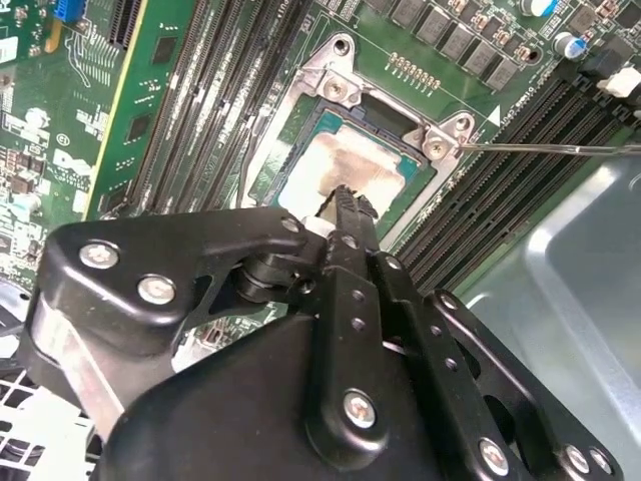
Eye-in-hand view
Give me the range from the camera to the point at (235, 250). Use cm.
I'd say 9.4 cm.
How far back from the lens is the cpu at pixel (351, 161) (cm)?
About 15.9 cm.
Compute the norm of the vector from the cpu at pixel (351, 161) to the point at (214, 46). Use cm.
About 6.5 cm.
